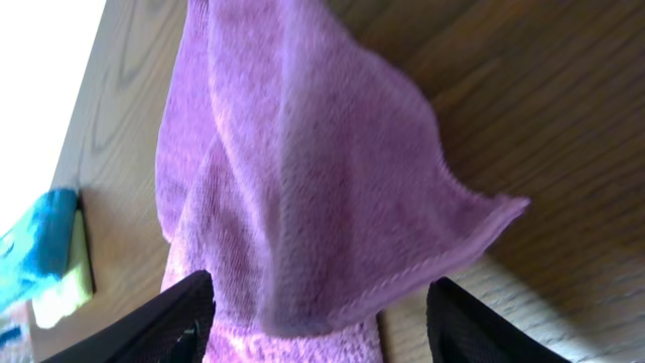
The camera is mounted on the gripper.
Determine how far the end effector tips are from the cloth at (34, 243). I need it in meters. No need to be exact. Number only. 0.43
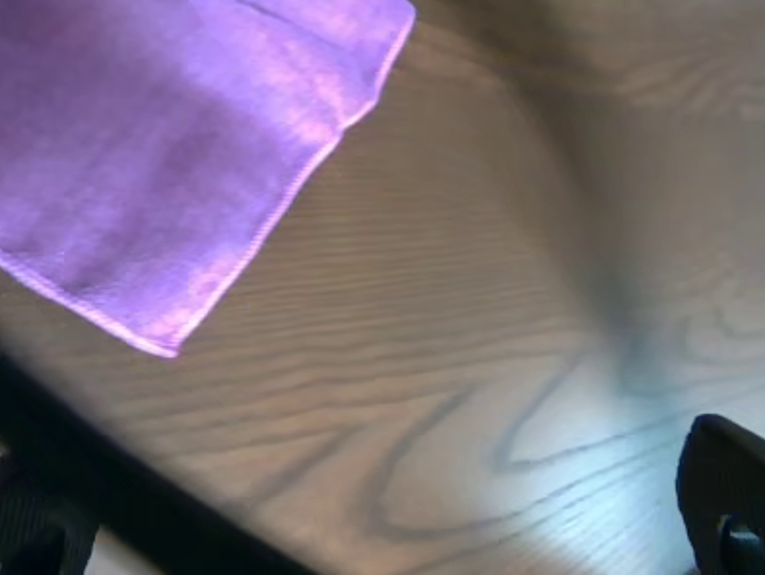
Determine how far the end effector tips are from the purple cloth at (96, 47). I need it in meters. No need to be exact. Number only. 0.22
